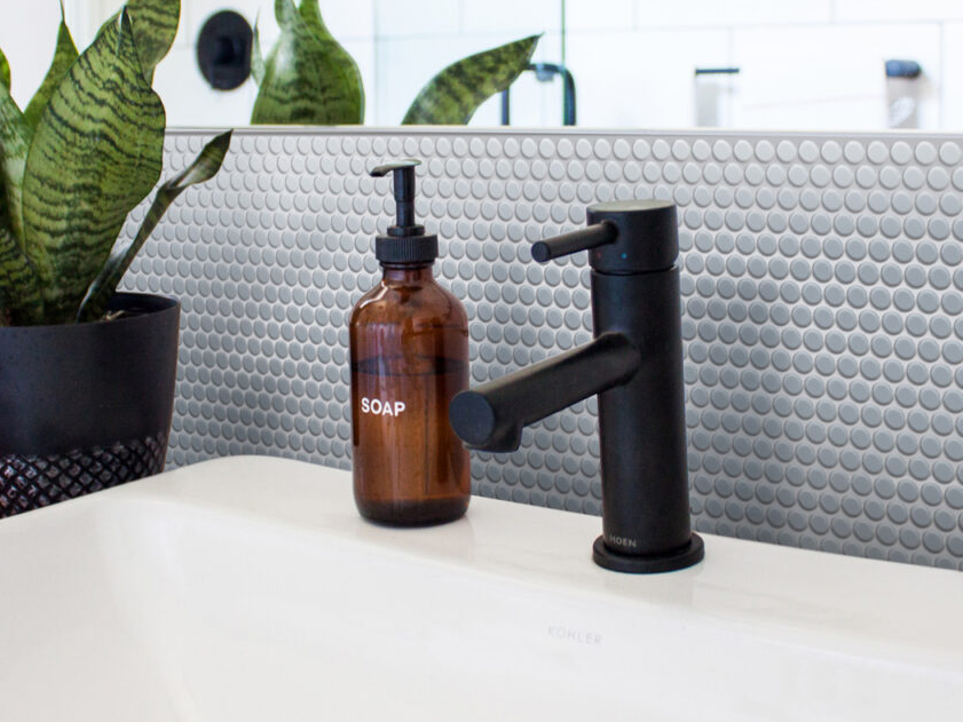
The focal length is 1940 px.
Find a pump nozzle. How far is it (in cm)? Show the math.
Pixel: (404, 223)
Edge pixels: (397, 160), (409, 263)
Size in pixels = sqrt((409 - 397)**2 + (263 - 160)**2) = 104 px
Physical size ~ 5.4 cm
Distance from the camera = focal length * physical size / size in pixels = 1940 * 5.4 / 104 = 100.7 cm
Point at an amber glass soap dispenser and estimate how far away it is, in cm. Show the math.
Pixel: (409, 377)
Edge pixels: (402, 160), (409, 524)
Size in pixels = sqrt((409 - 402)**2 + (524 - 160)**2) = 364 px
Physical size ~ 18.9 cm
Distance from the camera = focal length * physical size / size in pixels = 1940 * 18.9 / 364 = 100.7 cm
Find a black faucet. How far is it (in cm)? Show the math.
Pixel: (618, 386)
Edge pixels: (605, 204), (622, 571)
Size in pixels = sqrt((622 - 605)**2 + (571 - 204)**2) = 367 px
Physical size ~ 17.6 cm
Distance from the camera = focal length * physical size / size in pixels = 1940 * 17.6 / 367 = 93.0 cm
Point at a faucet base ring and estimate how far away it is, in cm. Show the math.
Pixel: (648, 560)
Edge pixels: (593, 560), (703, 556)
Size in pixels = sqrt((703 - 593)**2 + (560 - 556)**2) = 110 px
Physical size ~ 5.3 cm
Distance from the camera = focal length * physical size / size in pixels = 1940 * 5.3 / 110 = 93.5 cm
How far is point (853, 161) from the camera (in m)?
0.985
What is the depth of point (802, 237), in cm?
100.3
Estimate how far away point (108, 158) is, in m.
1.059
